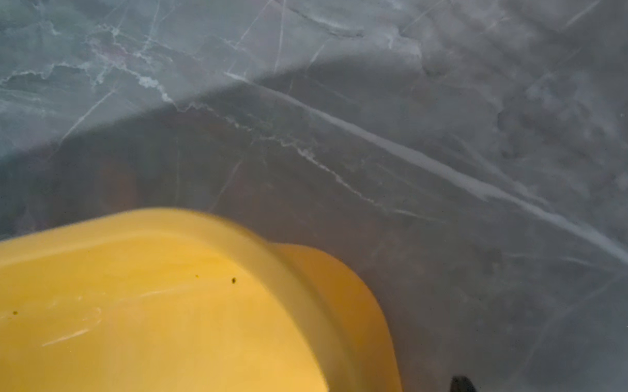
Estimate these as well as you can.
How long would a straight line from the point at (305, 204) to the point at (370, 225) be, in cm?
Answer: About 2.8 centimeters.
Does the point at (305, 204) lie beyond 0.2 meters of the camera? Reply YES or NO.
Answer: NO.
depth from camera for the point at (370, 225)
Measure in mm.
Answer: About 133 millimeters.
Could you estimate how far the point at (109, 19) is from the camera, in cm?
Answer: About 20.3 centimeters.
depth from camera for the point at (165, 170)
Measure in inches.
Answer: About 7.0 inches.
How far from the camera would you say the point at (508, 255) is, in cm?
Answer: About 11.1 centimeters.
